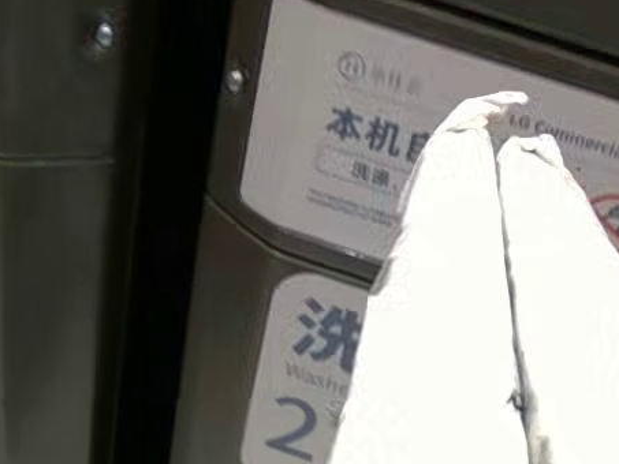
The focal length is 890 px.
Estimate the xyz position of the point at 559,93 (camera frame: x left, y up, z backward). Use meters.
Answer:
(-0.101, 0.056, -0.347)

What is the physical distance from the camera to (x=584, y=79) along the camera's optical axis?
1.125ft

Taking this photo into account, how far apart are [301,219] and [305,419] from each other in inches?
4.60

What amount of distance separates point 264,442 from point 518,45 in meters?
0.25

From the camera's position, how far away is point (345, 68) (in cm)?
36.2

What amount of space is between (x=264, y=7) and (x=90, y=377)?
231 mm

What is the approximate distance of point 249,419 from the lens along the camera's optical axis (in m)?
0.47

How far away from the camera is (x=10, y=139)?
41.4 cm

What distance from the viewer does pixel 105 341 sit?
0.48 meters

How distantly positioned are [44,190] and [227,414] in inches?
5.66

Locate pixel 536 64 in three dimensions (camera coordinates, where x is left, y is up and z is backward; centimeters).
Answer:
(-9.1, 6.7, -34.4)

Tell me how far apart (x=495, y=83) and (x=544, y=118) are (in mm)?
25

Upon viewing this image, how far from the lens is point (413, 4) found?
1.135 ft

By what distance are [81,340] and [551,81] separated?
276 millimetres

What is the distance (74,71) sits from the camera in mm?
394

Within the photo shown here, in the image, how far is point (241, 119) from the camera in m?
0.39

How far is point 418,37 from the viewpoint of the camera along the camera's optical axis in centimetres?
34.9

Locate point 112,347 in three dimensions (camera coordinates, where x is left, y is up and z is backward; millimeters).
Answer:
(101, -60, -485)
